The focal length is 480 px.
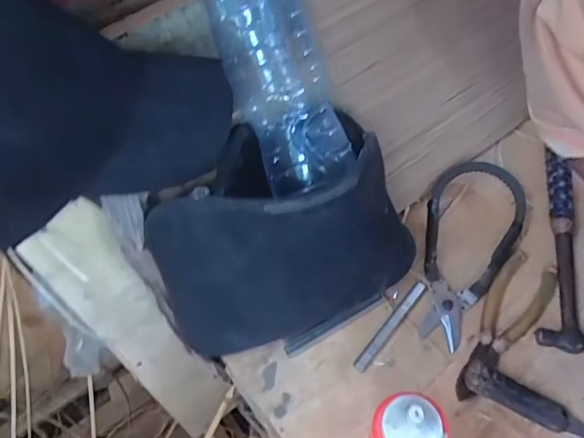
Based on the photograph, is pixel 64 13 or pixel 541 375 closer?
pixel 64 13

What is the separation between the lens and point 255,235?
0.356 metres

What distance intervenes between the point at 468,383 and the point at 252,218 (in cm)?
24.9

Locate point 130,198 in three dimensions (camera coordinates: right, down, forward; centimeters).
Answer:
(-12.7, -1.6, 37.5)

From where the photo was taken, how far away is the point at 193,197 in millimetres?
366

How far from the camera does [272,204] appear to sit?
0.341m

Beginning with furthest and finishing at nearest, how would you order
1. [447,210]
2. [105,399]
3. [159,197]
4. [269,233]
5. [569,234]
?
[105,399] → [447,210] → [569,234] → [159,197] → [269,233]

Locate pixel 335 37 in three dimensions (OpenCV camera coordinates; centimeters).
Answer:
(3.8, -15.8, 41.6)

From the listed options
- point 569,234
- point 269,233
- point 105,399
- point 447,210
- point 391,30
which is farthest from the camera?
point 105,399

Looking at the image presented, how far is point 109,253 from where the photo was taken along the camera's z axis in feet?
1.336

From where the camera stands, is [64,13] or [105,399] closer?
[64,13]

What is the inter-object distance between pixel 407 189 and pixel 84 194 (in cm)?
33.5

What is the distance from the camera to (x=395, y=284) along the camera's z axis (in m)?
0.493

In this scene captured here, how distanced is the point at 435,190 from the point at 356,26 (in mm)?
211

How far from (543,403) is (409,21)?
366mm

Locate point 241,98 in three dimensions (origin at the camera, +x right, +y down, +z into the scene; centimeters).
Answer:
(-4.1, -9.7, 38.5)

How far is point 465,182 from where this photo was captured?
1.841 ft

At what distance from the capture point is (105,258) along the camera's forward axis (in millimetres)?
409

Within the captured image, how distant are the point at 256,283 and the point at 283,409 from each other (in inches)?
5.55

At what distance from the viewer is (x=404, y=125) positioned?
49.3 centimetres

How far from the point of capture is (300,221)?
34.6 cm

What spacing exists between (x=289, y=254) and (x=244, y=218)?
0.046 meters

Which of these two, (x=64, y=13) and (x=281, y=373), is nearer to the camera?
(x=64, y=13)
